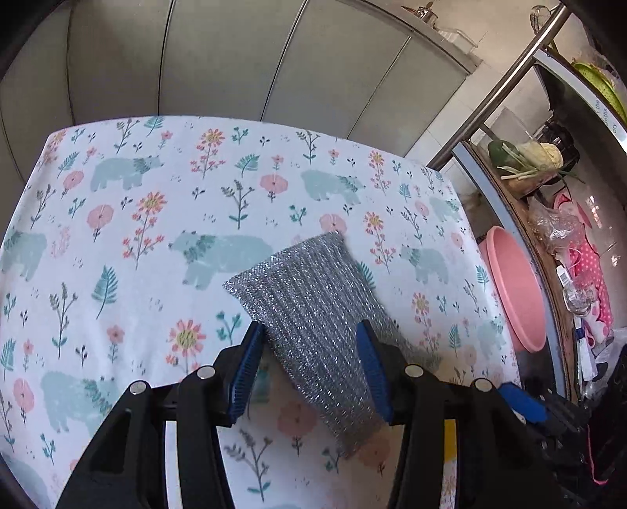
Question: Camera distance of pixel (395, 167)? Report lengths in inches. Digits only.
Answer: 10.2

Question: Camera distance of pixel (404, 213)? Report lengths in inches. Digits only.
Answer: 9.2

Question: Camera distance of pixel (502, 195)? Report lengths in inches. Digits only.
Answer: 15.4

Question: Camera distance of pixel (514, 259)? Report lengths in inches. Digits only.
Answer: 13.9

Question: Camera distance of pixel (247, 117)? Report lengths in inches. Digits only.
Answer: 30.0

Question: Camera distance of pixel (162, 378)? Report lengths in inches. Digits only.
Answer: 3.8

